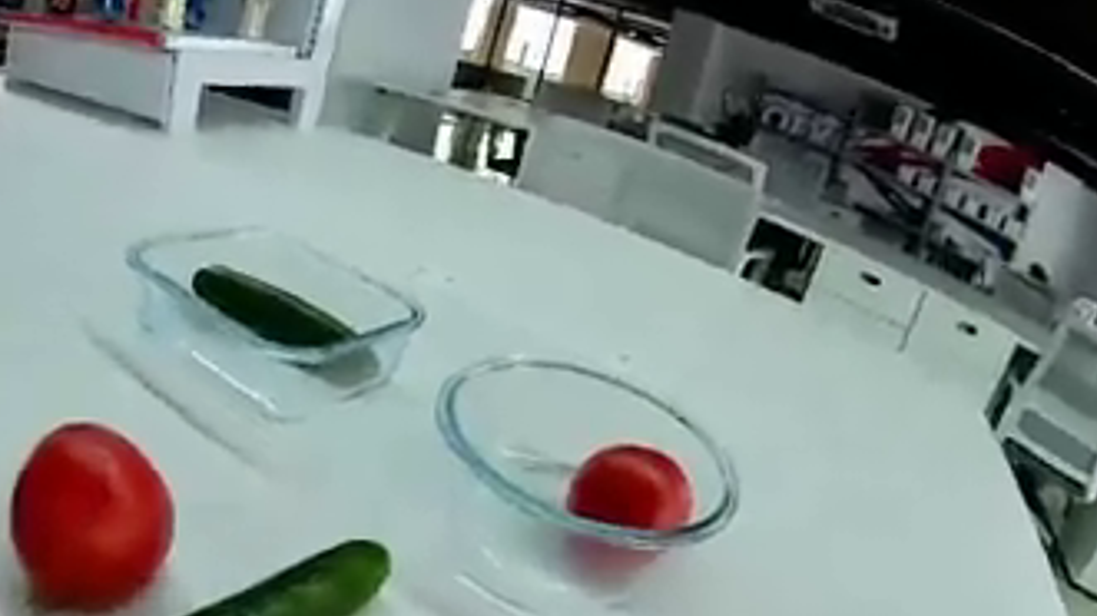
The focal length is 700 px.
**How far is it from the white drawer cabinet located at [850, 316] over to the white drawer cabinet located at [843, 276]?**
~137mm

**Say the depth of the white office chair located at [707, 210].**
~1161mm

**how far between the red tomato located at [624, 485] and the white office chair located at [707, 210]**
~953mm

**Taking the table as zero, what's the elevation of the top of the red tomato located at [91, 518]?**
~66mm

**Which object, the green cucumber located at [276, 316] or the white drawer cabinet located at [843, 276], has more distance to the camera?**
the white drawer cabinet

